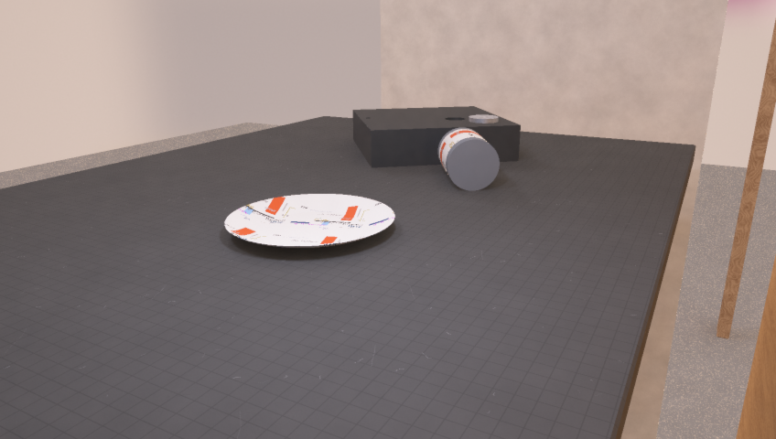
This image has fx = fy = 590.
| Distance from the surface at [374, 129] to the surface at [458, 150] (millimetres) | 164 |
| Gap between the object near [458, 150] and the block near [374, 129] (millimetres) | 17 |
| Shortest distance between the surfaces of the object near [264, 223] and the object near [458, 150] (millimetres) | 120 |
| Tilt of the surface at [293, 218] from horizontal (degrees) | 1 |
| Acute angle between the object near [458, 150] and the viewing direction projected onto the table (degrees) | 3 |
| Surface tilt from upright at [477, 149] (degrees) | 0 |
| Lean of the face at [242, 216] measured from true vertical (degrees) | 64 |
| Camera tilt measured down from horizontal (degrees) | 18 |
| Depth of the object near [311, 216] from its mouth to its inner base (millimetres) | 12 |
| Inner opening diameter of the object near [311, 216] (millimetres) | 156 |
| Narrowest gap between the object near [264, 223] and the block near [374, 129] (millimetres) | 188 |
